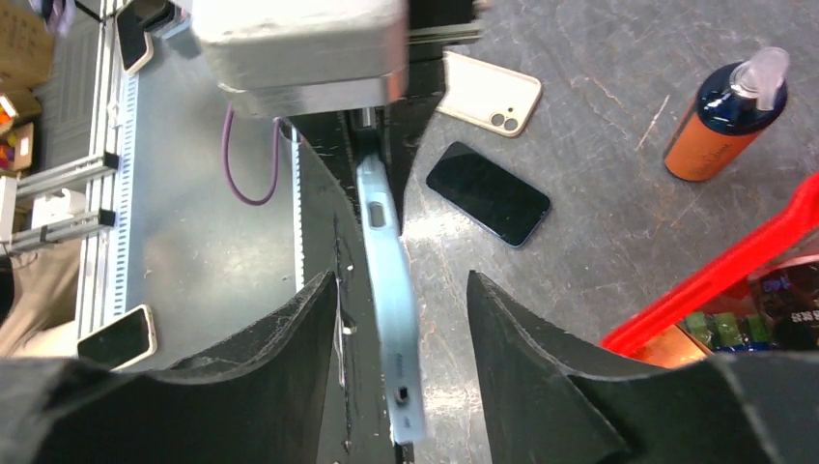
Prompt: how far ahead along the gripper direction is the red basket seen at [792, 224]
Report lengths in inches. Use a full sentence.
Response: The along-axis distance from the fingertips to the red basket seen at [792, 224] works out to 1.7 inches.

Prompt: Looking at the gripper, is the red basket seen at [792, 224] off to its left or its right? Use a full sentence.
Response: To line up with the red basket seen at [792, 224], the gripper must shift right.

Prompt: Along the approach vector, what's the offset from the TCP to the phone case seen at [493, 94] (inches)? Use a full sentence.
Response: Moving straight along its axis, the tool tip reaches the level of the phone case seen at [493, 94] after 14.9 inches.

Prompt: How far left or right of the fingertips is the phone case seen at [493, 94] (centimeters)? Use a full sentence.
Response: The left/right displacement of the phone case seen at [493, 94] relative to the tool tip is 11.1 centimeters to the right.

